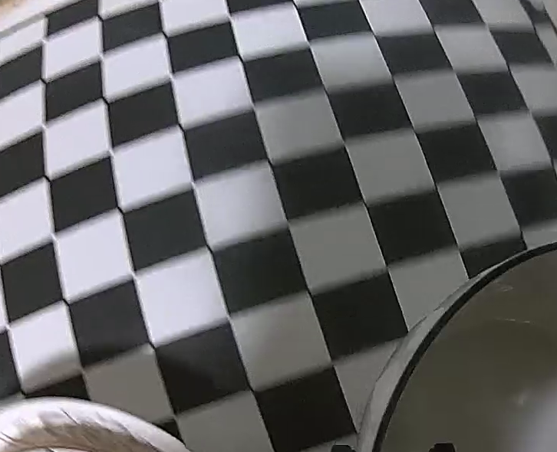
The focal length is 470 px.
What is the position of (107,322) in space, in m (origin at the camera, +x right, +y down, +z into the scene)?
(-0.094, 0.047, 0.243)

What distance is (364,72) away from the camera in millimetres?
286

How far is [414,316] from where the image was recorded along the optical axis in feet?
0.787

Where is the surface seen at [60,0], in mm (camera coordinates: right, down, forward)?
(-176, -182, 314)

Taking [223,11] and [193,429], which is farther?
[223,11]

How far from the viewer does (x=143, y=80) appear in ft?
0.937

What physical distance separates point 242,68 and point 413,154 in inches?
4.64

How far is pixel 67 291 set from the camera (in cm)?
24.8

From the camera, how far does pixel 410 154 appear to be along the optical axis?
26.9 centimetres

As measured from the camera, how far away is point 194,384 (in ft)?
0.764

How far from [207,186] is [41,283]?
0.363 ft

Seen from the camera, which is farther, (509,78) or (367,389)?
(509,78)

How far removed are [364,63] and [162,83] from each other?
12.5 centimetres

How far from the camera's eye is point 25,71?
294 mm

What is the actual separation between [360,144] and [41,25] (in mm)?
259

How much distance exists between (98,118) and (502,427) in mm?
273

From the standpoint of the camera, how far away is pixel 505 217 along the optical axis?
0.258 m

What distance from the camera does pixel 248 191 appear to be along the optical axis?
262 millimetres

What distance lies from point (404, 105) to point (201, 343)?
0.595ft

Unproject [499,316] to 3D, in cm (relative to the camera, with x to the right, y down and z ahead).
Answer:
(6.8, 2.7, 13.3)
